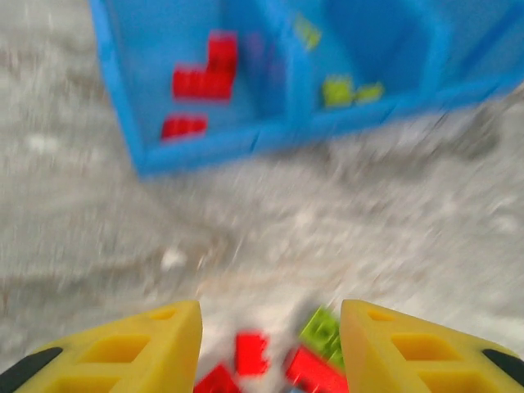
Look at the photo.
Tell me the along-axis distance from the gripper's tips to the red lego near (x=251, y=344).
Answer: around 10.2 cm
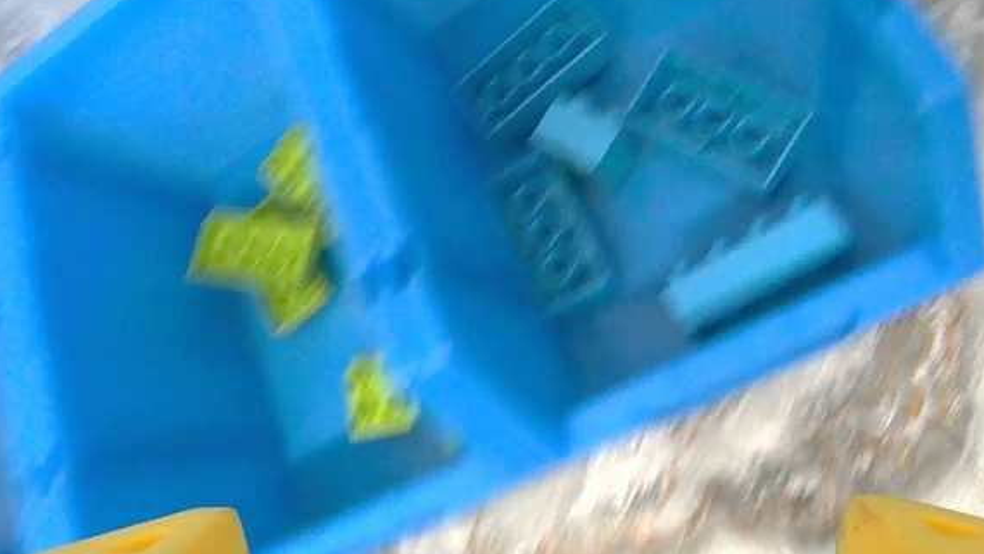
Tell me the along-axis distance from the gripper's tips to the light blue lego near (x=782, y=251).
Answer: around 14.5 cm
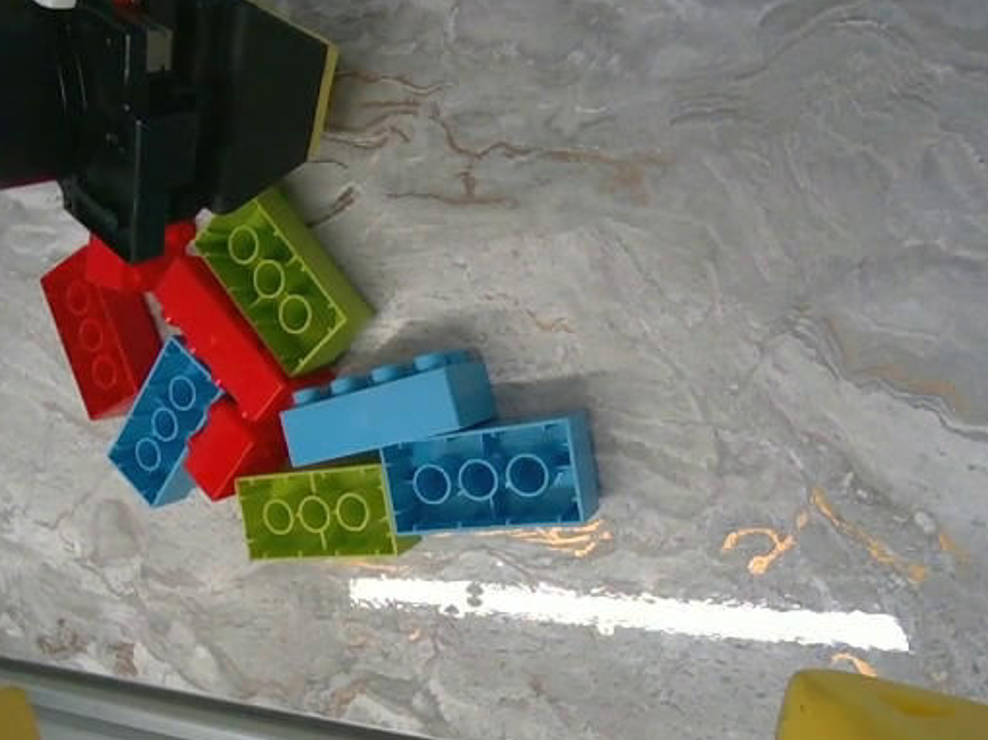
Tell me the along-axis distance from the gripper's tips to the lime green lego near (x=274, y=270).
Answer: around 19.2 cm
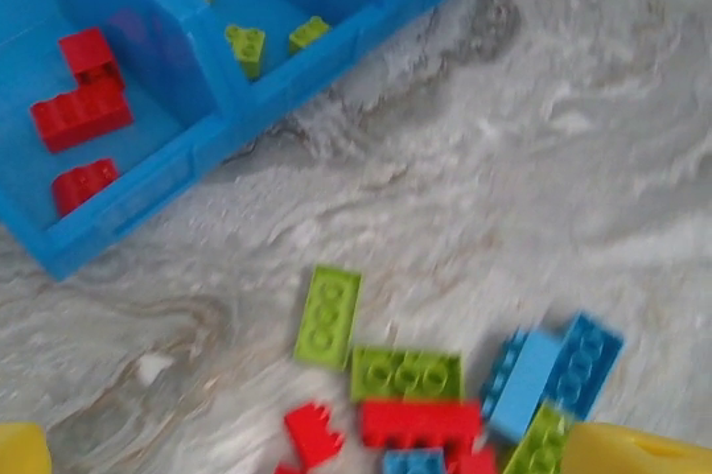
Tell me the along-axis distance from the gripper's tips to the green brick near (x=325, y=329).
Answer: around 19.9 cm
